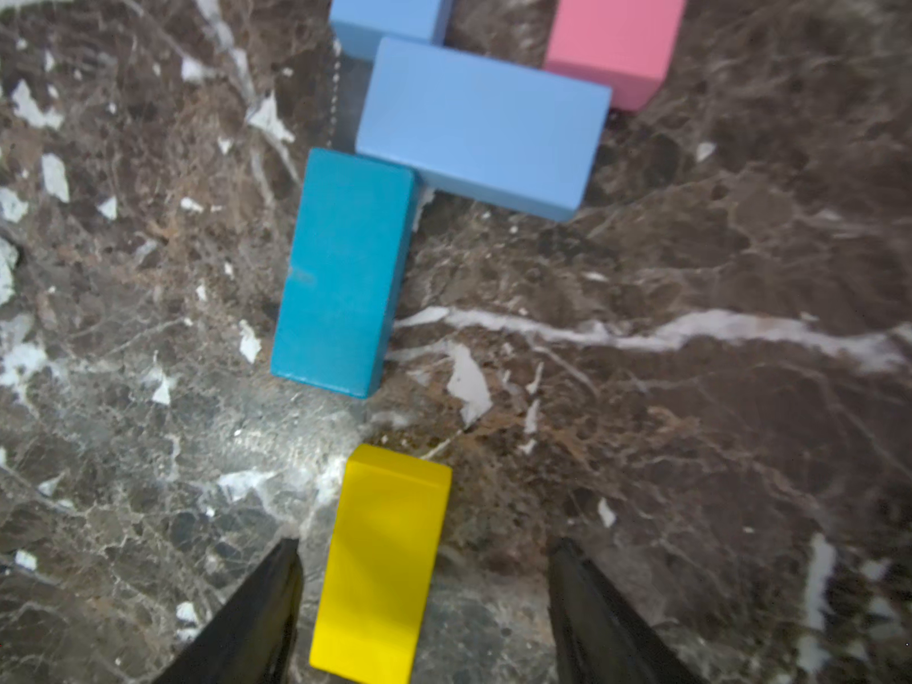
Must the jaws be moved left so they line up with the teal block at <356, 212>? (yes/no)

Yes.

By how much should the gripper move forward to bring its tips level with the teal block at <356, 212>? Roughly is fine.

4cm ahead.

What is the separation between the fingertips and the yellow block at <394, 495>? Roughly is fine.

Roughly 2cm.

